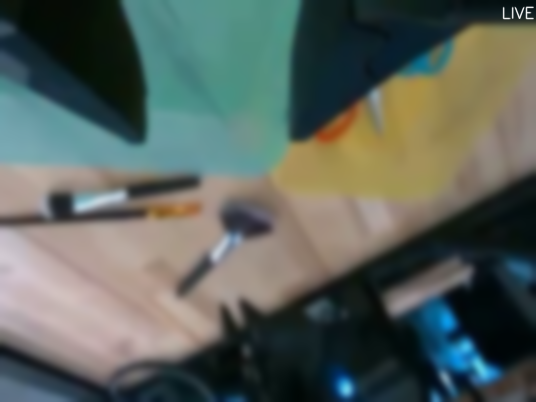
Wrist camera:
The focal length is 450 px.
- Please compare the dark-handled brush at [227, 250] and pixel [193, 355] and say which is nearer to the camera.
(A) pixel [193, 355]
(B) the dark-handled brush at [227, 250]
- B
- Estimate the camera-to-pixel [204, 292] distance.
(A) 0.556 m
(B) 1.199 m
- A
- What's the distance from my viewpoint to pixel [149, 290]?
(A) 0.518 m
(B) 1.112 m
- A
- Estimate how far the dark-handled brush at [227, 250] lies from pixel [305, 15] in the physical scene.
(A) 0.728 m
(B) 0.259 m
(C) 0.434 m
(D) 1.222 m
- C
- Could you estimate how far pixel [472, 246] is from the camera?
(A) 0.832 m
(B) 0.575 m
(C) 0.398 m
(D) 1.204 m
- B
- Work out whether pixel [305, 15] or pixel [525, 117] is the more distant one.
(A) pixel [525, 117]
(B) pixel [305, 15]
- A
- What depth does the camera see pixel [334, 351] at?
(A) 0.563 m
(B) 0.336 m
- A
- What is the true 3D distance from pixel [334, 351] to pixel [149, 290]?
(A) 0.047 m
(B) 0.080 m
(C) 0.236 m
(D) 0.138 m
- C
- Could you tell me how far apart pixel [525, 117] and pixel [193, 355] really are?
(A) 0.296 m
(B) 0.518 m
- B
